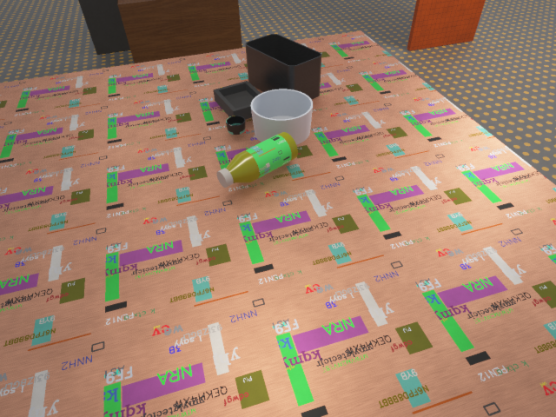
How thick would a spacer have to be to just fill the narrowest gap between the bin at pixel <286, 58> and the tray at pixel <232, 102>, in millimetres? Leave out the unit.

25

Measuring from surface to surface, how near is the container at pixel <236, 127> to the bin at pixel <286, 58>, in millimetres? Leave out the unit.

121

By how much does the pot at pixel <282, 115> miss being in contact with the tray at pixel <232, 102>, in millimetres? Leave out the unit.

21

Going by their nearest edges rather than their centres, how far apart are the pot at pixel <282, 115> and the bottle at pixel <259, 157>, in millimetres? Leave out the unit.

12

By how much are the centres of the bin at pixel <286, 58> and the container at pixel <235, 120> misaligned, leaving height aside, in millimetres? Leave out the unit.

203

